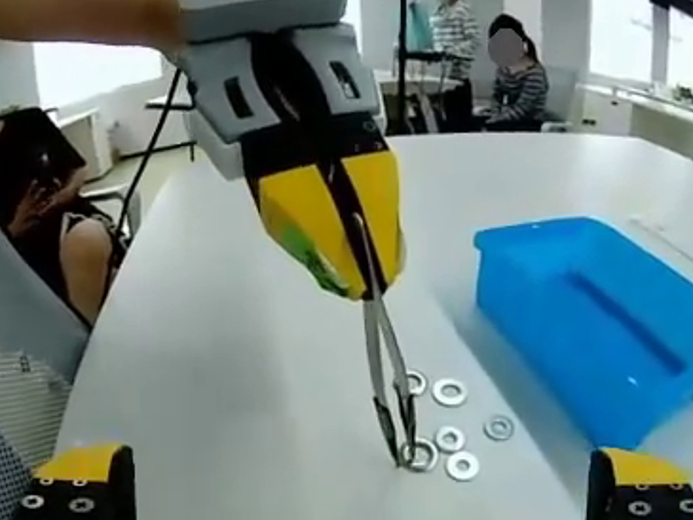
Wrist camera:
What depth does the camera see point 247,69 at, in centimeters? 15 centimeters
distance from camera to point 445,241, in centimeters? 36 centimeters
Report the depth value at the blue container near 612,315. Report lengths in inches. 10 inches
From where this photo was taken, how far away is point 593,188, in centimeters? 49 centimeters
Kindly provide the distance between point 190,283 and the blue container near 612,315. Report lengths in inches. 13 inches
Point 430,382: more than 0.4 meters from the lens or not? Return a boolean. False
